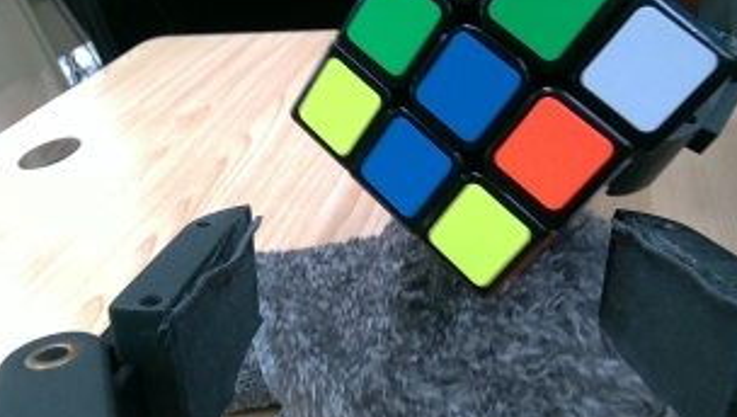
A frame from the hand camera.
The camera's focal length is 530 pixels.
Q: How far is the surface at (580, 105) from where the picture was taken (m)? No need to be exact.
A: 0.09 meters
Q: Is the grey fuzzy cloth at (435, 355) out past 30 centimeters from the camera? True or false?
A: False
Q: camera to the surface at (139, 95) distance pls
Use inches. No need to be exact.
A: 19 inches
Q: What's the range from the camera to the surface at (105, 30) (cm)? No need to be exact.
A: 135 centimeters
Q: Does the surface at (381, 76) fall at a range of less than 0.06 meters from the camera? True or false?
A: False
